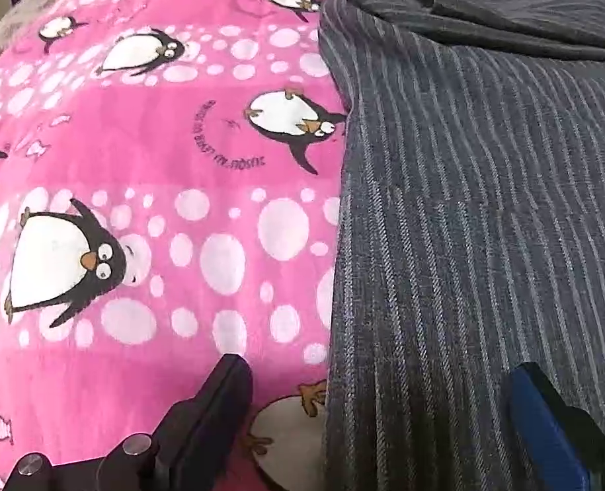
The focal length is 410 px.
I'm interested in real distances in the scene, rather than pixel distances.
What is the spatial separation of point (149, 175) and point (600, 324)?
178 millimetres

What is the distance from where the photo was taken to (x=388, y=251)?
130 millimetres

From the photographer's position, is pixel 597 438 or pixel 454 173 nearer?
pixel 597 438

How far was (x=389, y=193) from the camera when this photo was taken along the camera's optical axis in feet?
0.462

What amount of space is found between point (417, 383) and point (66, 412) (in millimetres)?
106

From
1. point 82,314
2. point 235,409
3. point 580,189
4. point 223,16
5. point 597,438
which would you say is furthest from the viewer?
point 223,16

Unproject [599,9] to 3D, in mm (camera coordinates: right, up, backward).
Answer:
(226, 200, -222)

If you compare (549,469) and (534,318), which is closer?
(549,469)

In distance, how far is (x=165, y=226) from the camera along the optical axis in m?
0.142

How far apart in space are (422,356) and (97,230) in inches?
4.76

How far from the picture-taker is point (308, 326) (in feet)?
0.406

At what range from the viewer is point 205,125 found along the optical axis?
17.5 cm

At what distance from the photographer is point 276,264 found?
0.136 m

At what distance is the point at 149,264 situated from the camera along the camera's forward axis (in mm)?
133

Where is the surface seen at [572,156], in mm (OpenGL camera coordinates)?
(118, 42, -148)

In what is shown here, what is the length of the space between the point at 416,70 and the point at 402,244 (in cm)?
10.5

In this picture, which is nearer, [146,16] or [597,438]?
[597,438]

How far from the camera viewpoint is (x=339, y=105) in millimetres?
185

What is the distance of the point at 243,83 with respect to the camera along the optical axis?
0.196m

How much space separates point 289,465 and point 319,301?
5.2 cm

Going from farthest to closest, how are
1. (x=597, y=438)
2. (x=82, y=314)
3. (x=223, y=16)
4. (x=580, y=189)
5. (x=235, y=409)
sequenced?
(x=223, y=16)
(x=580, y=189)
(x=82, y=314)
(x=235, y=409)
(x=597, y=438)

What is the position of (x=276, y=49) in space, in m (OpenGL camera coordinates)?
(-0.019, 0.112, -0.215)

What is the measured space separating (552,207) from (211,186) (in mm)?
134
